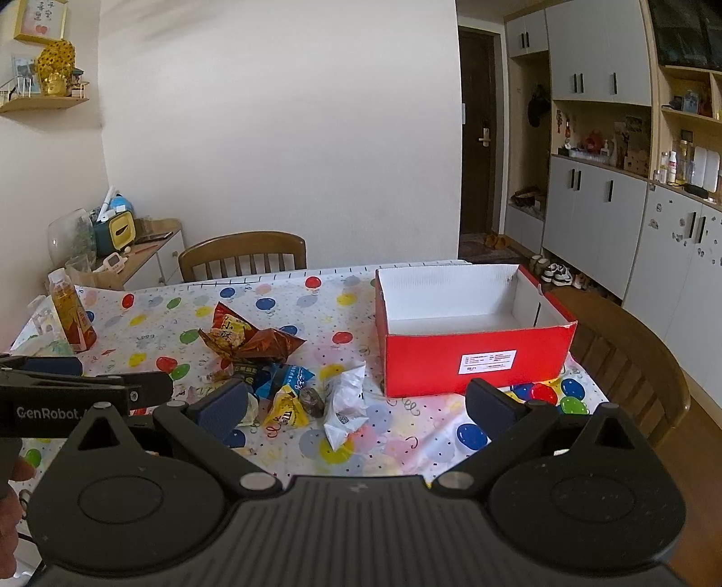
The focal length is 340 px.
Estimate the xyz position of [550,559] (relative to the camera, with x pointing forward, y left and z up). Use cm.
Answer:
(3.2, -2.8, -3.8)

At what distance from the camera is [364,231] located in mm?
1494

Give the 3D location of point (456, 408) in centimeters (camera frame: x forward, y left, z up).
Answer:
(42.5, -13.4, -14.4)

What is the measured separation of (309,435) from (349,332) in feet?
0.778

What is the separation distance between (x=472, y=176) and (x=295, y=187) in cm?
222.9

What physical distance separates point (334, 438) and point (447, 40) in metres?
1.557

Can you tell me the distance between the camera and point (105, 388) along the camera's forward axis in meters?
0.108

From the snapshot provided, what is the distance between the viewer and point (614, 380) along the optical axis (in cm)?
56.6

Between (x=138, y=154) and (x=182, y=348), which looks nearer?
(x=182, y=348)

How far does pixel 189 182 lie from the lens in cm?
126.6

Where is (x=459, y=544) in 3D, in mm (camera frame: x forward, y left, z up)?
(40, -15, -37)

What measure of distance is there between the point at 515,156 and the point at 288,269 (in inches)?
105.14

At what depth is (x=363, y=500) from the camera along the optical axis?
0.168 ft

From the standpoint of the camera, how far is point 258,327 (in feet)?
2.078

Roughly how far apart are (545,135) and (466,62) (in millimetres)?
1001

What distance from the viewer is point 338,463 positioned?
0.363m

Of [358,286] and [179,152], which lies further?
[179,152]

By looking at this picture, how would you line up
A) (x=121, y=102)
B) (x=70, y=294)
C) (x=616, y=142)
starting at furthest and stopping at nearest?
1. (x=616, y=142)
2. (x=121, y=102)
3. (x=70, y=294)

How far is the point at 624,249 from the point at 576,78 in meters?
1.247

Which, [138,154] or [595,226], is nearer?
[138,154]

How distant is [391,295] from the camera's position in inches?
23.81

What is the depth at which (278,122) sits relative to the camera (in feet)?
3.997

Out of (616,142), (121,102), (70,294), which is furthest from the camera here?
(616,142)
